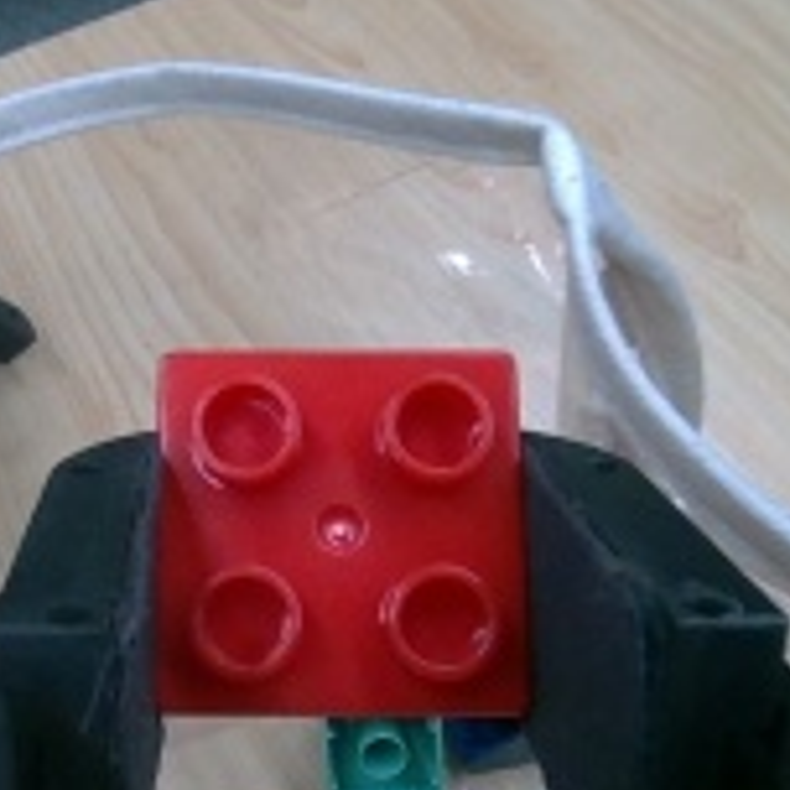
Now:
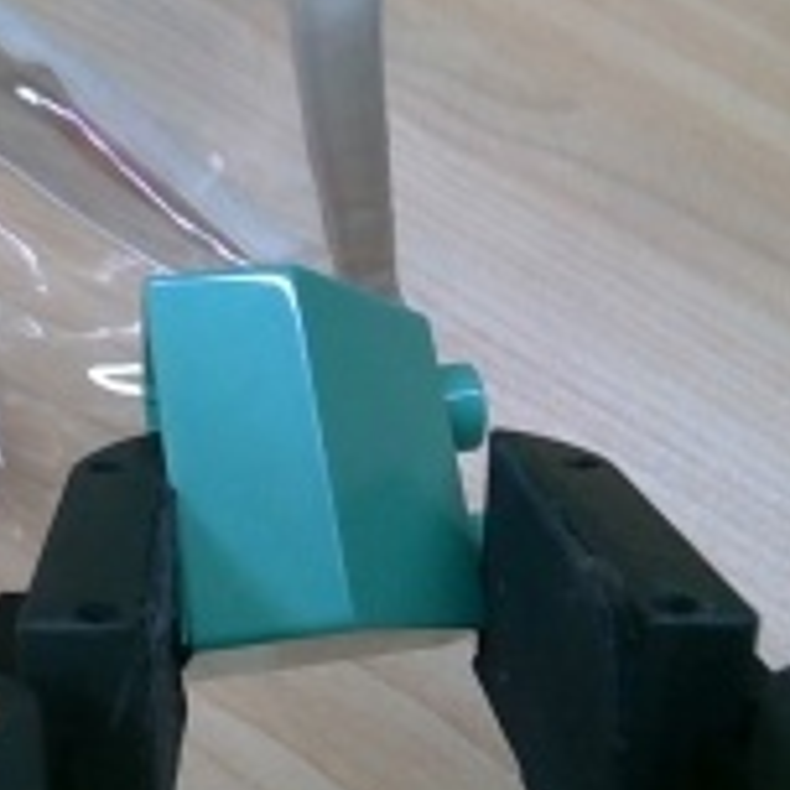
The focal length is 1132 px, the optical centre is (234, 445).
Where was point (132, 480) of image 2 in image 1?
on the gripper
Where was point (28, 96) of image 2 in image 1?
out of view
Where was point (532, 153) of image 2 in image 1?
out of view
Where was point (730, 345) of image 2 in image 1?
out of view
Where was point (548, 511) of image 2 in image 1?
on the gripper
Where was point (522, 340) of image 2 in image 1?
out of view
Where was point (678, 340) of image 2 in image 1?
out of view
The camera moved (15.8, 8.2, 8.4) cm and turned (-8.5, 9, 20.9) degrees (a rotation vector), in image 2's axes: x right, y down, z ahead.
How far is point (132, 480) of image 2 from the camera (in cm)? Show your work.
Match in image 1: it moves with the camera, so can't triangulate
Estimated depth ≈ 9.2 cm
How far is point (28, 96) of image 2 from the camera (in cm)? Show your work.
Match in image 1: out of view, so can't triangulate
Estimated depth ≈ 24.7 cm
